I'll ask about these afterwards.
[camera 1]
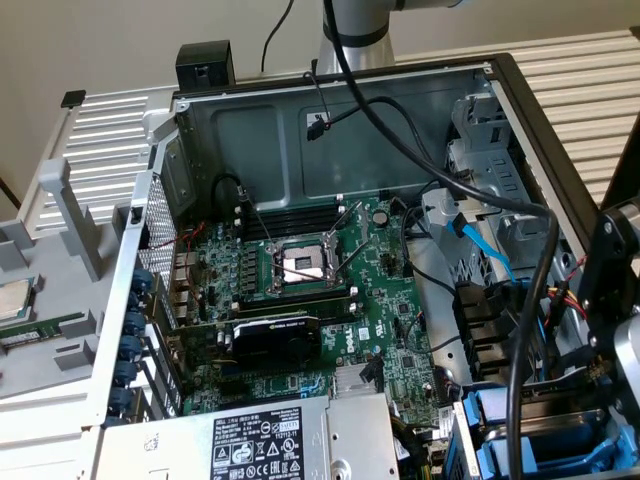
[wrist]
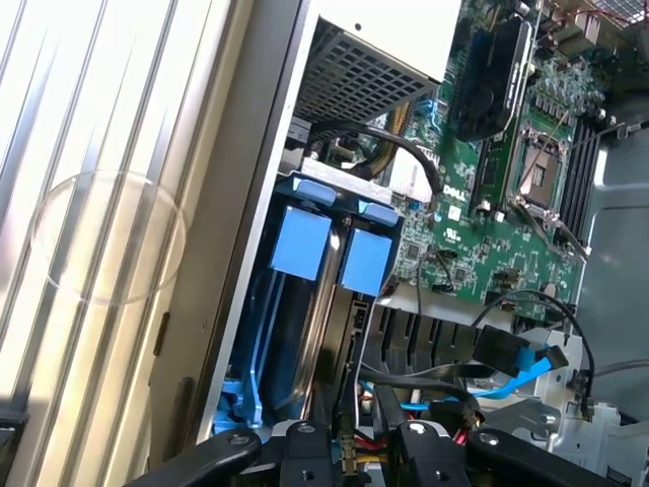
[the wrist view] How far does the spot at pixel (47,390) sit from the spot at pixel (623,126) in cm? 59.2 centimeters
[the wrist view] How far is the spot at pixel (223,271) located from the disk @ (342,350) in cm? 6.5 centimeters
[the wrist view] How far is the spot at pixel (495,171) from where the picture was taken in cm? 36.5 centimeters
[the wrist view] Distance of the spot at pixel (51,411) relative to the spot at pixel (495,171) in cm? 39.8 centimeters
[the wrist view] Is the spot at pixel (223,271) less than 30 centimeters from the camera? yes
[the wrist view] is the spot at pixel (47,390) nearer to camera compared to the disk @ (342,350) no
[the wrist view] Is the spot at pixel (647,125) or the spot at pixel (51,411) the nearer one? the spot at pixel (51,411)
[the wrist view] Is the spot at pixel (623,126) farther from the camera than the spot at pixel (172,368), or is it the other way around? the spot at pixel (623,126)
